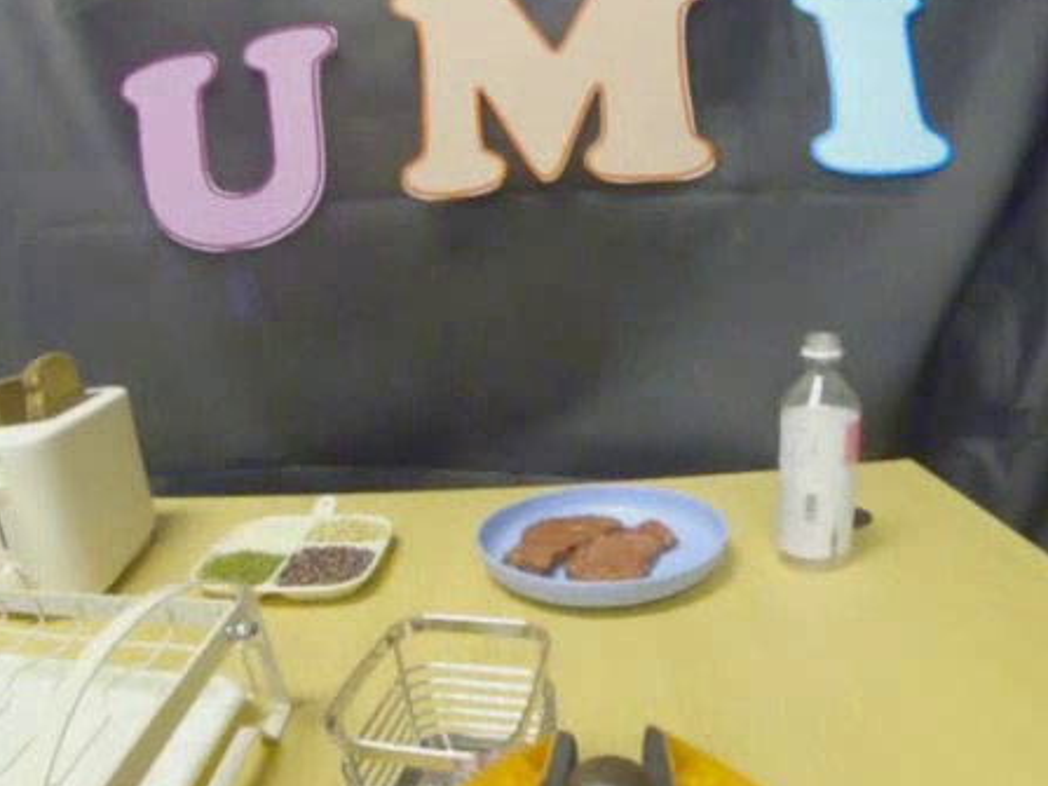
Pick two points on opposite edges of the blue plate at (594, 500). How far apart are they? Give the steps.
True size ≈ 20.9 cm
Edges: (479, 547), (723, 547)
Size in the image = 723 − 479 = 244 px
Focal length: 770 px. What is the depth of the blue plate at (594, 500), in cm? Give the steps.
Depth = focal length × true size ÷ size in the image = 770 × 20.9 ÷ 244 = 66.0 cm
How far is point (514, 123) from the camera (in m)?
0.822
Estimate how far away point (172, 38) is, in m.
0.741
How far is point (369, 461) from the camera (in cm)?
94.3
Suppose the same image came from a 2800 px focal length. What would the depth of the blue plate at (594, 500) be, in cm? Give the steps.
Depth = focal length × true size ÷ size in the image = 2800 × 20.9 ÷ 244 = 239.8 cm
